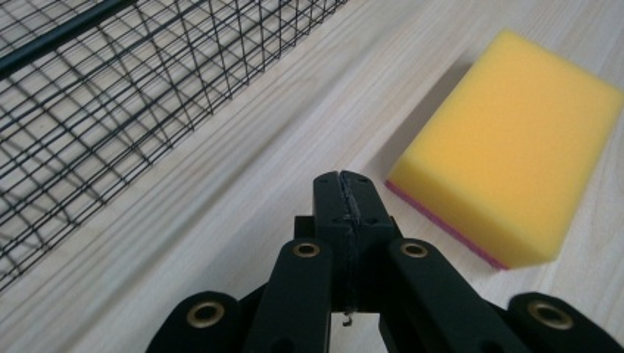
* **the sponge at (507, 147) observed depth (millimetres):** 139
